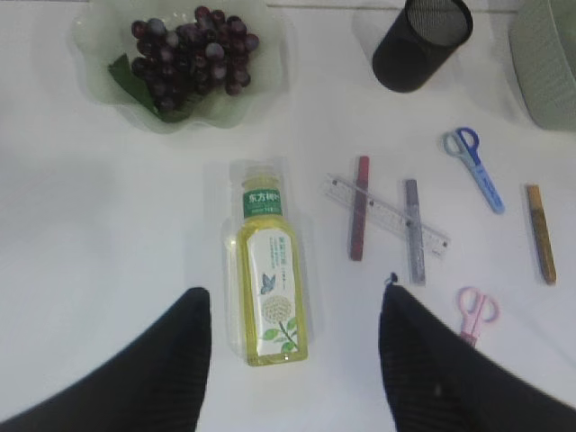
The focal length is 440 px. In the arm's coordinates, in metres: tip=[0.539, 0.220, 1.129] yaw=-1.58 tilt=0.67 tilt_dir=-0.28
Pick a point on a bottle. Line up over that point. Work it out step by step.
Bottle: pixel (268, 265)
Going straight down, the gripper lands at: (217, 323)
Gap right in the picture ≈ 0.043 m
Gap up in the picture ≈ 0.054 m
Picture right, in the arm's axes = (cos(yaw), sin(yaw)) = (cos(-1.58), sin(-1.58)) = (-0.009, -1.000)
Picture up, in the arm's axes = (-sin(yaw), cos(yaw)) = (1.000, -0.009)
Move = gap right × picture right + gap up × picture up = 0.043 × (-0.009, -1.000) + 0.054 × (1.000, -0.009) = (0.054, -0.043) m
Goal = tip + move = (0.539, 0.220) + (0.054, -0.043) = (0.593, 0.177) m
Distance to move = √(0.054² + (-0.043)²) = 0.069 m
Lined up before moving (within 0.02 m)? 0.069 ≥ 0.02, so no
